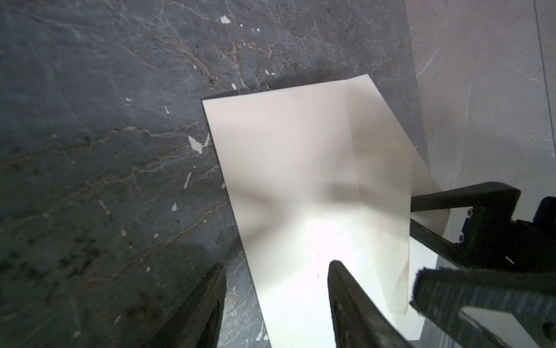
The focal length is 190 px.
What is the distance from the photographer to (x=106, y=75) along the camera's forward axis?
0.079m

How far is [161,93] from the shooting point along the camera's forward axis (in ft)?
0.302

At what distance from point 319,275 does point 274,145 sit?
3.74 inches

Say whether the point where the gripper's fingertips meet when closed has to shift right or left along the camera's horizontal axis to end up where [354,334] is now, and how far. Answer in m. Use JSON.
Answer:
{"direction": "right", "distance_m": 0.026}

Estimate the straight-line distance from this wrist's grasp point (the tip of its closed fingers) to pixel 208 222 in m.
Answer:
0.042

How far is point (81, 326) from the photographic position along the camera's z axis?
68 mm

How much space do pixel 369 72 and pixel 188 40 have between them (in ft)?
0.787

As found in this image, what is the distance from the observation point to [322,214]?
0.147 m

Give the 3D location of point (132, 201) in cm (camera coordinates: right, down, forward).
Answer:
(-6.0, 1.4, 8.1)

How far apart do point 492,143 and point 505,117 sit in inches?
2.00

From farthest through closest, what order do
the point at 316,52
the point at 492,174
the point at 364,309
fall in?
the point at 492,174
the point at 316,52
the point at 364,309

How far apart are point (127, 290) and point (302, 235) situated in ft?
0.320

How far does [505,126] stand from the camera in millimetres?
395

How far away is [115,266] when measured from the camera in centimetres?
7.5

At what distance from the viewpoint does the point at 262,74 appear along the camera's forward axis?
0.442 ft

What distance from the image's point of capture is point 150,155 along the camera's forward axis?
0.087 m

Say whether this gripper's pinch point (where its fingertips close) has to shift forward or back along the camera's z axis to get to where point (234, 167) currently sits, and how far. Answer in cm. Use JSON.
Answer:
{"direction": "forward", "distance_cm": 1.9}

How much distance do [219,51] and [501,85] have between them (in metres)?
0.567

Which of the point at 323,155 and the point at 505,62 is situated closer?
the point at 323,155

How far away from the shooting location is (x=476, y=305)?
72 millimetres

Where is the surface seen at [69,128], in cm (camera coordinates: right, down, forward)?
(-7.6, -1.2, 7.1)

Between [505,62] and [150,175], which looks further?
[505,62]

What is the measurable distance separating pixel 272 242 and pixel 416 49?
585 mm

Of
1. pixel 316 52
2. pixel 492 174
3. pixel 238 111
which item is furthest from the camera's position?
pixel 492 174

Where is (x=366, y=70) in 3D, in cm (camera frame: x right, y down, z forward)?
(11.7, -11.6, 25.5)

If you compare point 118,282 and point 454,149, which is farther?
point 454,149

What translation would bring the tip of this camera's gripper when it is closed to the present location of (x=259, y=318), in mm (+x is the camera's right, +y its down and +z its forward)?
(-10, 33, 20)
